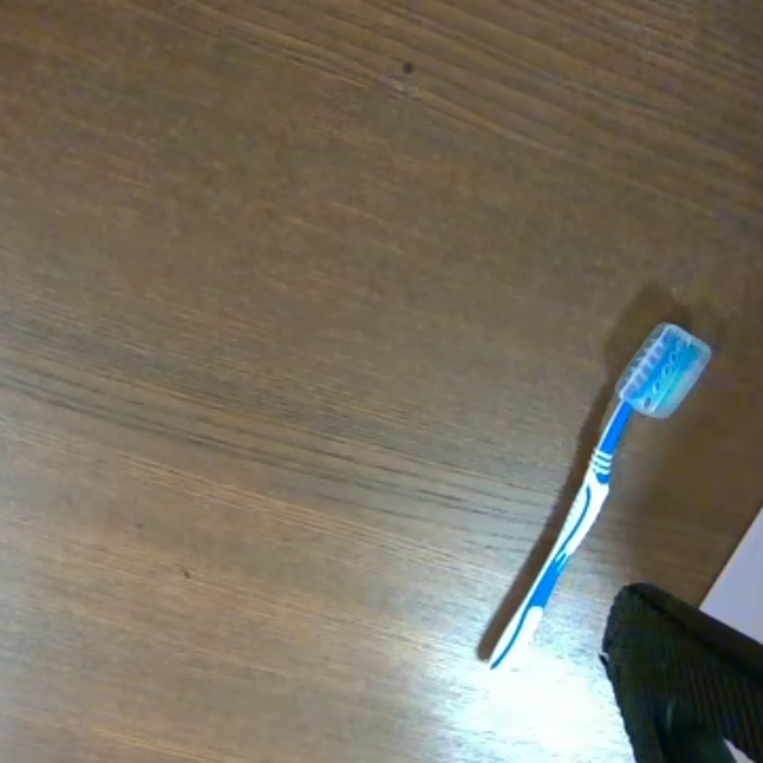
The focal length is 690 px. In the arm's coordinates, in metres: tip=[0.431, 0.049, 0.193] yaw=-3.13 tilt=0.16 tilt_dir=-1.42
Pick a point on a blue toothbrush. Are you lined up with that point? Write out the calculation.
Blue toothbrush: at (670, 361)
Spot straight below the gripper: (297, 320)
Offset right in the picture ~ 0.152 m
Offset up in the picture ~ -0.011 m
Picture right, in the arm's axes = (cos(yaw), sin(yaw)) = (cos(-3.13), sin(-3.13)) = (-1.000, -0.012)
Picture up, in the arm's axes = (-sin(yaw), cos(yaw)) = (0.012, -1.000)
Move = offset right * picture right + offset up * picture up = 0.152 * (-1.000, -0.012) + (-0.011) * (0.012, -1.000) = (-0.152, 0.009) m
Goal = tip + move = (0.431, 0.049) + (-0.152, 0.009) = (0.279, 0.058) m
Length of the move = sqrt((-0.152)**2 + 0.009**2) = 0.152 m
Lined up (within 0.02 m)? 0.152 >= 0.02, so no
